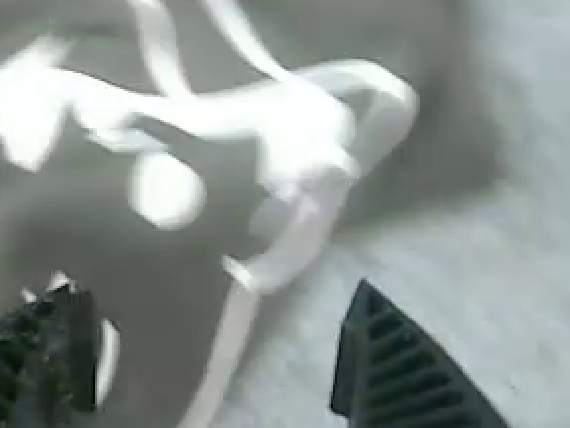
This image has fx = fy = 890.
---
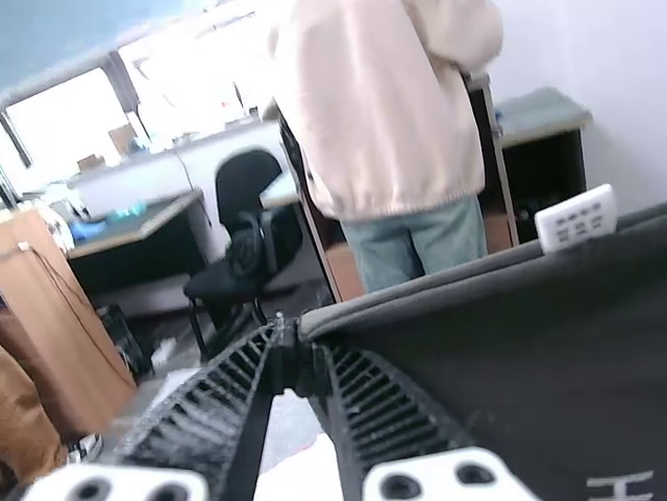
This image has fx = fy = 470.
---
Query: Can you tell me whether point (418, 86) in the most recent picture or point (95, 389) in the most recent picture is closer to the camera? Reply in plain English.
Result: Looks like point (418, 86) in the most recent picture.
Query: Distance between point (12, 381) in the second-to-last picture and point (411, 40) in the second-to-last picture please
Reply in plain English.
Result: Somewhere around 12.9 centimetres.
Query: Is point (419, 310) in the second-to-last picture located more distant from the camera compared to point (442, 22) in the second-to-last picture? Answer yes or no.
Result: Yes.
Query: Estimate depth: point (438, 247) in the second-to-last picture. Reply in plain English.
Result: Looks like 23.2 centimetres.
